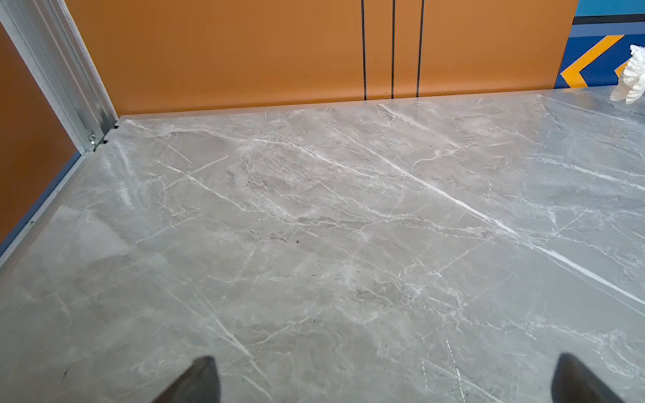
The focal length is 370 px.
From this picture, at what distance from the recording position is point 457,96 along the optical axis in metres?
0.492

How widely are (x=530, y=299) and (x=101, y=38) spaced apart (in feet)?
1.668

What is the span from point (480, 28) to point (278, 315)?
39.3 centimetres

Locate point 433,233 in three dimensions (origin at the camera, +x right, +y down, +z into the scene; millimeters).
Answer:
(93, 24, 301)

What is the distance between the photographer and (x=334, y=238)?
311 millimetres

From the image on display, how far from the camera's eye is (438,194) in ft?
1.090

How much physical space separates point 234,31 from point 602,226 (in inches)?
16.97

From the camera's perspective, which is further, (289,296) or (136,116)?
(136,116)

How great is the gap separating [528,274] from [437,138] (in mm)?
177

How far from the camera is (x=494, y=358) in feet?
0.747

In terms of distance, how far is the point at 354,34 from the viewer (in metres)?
0.443

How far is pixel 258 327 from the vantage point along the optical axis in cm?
26.8

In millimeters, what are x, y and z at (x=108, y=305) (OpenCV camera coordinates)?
(-143, 65, 297)

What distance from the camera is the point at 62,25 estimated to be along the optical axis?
17.34 inches

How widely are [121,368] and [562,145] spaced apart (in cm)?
41.9

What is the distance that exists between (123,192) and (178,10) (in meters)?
0.199

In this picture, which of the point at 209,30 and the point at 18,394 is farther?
the point at 209,30

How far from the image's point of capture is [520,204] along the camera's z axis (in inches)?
12.24

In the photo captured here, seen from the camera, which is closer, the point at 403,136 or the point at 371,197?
the point at 371,197

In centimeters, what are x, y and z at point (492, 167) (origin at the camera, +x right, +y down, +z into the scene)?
(17.1, -3.1, 34.7)

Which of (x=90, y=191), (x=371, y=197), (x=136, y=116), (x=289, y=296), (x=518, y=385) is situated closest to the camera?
(x=518, y=385)

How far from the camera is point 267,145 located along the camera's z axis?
0.411m

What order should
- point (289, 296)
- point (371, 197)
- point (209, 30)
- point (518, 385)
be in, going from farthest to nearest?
point (209, 30) → point (371, 197) → point (289, 296) → point (518, 385)
